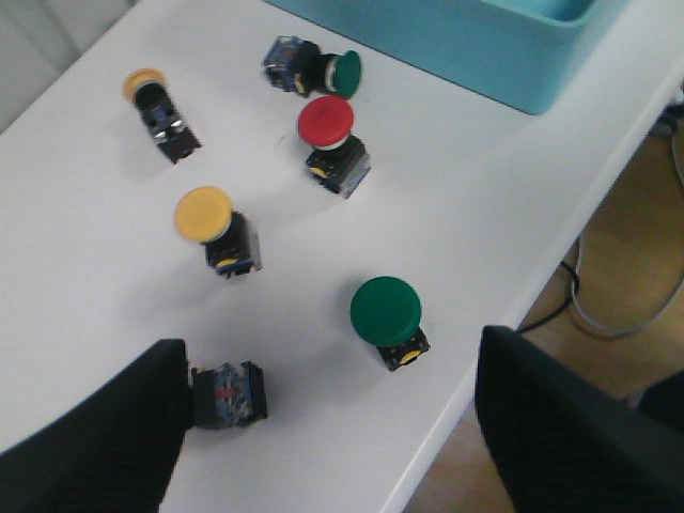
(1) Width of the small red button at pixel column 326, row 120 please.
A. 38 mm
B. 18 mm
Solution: A
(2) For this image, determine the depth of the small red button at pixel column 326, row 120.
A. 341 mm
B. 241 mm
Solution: A
